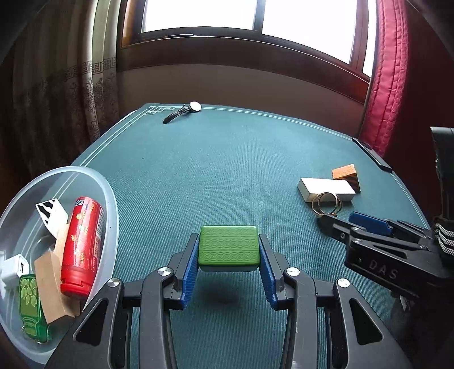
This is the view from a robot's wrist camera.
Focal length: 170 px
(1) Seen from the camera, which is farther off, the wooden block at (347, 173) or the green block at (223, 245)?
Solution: My answer is the wooden block.
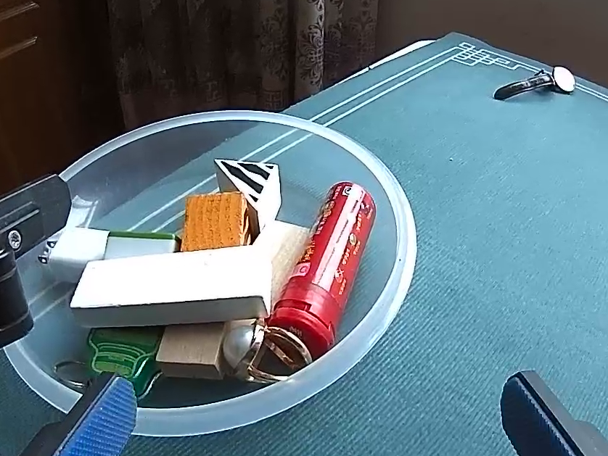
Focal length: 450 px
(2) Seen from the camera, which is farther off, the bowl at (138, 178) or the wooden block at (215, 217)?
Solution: My answer is the bowl.
